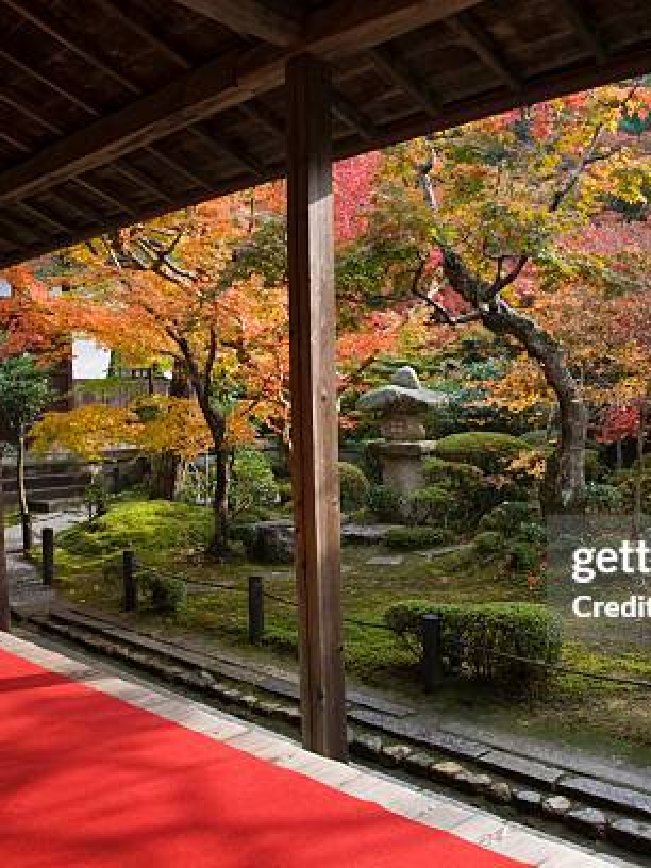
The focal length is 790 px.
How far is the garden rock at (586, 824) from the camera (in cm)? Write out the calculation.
Edges: (567, 813), (605, 832)
Real size ≈ 21.6 cm
Size in the image = √((605 − 567)² + (832 − 813)²) = 42 px
Depth = focal length × real size ÷ size in the image = 790 × 21.6 ÷ 42 = 406.3 cm
